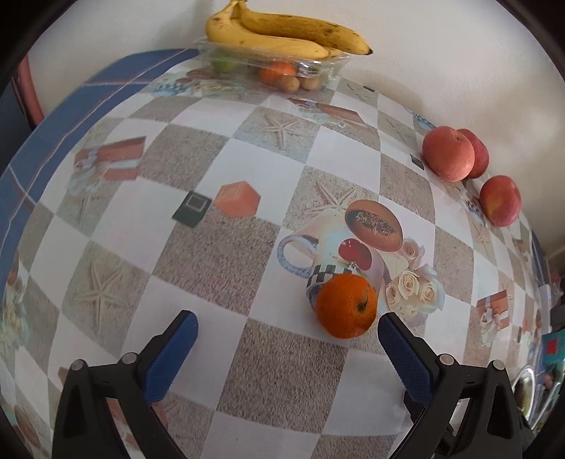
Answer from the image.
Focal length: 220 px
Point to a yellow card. I can't spot any yellow card.
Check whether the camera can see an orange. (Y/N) Y.
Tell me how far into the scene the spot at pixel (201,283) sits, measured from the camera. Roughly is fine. 121 millimeters.
